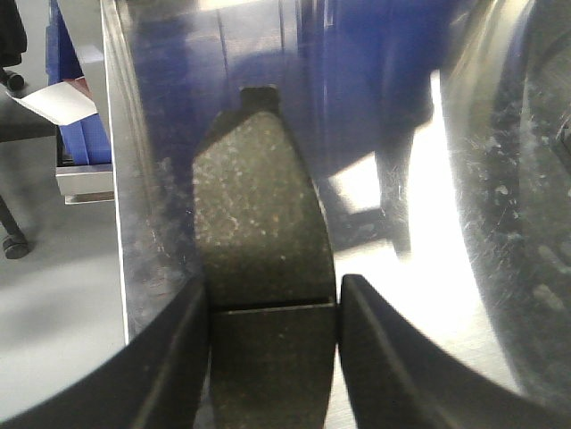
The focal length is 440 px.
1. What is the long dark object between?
Your two gripper fingers
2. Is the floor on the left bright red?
No, the floor on the left is pale grey.
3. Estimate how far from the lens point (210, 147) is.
About 109 mm
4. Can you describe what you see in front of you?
A long, dark, rounded object with a narrow stub at its far end is in the middle of the view, with blurry dark gripper fingers on either side of its near end. Behind it is a shiny, metallic surface with blue and white reflections. Pale grey floor and a blue item show at the left.
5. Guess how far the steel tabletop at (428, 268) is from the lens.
About 344 mm
